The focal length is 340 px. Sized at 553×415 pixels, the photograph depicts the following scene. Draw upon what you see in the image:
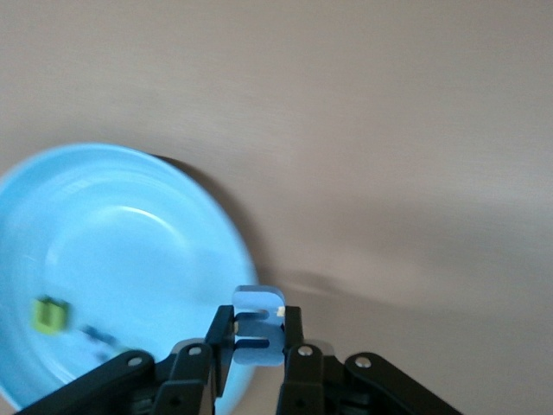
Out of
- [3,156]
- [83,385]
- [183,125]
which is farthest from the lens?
[3,156]

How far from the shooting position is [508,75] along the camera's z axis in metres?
0.19

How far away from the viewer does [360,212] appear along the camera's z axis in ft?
0.67

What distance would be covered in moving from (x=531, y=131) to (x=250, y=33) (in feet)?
0.57

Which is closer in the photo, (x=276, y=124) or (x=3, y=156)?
(x=276, y=124)

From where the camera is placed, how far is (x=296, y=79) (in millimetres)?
203

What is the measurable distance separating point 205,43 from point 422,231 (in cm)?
17.7

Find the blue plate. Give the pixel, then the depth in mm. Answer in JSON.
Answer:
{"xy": [104, 251], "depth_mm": 228}

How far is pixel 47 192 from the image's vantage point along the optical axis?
0.734 feet

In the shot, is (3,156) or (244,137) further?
(3,156)

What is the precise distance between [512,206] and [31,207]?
1.002 feet

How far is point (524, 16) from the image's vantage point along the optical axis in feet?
0.60

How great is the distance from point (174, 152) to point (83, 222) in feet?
0.27

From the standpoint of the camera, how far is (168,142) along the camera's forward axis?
0.716 ft

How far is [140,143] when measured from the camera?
0.22m

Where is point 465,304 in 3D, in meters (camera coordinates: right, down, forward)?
(0.112, 0.056, 0.200)

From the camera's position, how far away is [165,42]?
0.699ft

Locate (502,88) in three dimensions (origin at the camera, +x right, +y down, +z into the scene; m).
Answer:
(0.126, -0.069, 0.187)

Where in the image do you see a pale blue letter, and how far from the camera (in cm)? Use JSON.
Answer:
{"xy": [259, 325], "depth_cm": 14.8}
